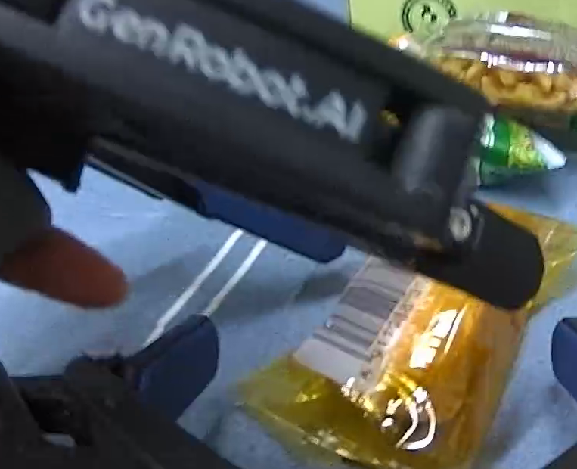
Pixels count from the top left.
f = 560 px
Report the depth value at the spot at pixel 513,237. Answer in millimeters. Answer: 112 mm
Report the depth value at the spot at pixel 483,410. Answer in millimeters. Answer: 141 mm
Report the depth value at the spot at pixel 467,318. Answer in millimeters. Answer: 143 mm
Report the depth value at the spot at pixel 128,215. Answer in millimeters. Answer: 272 mm
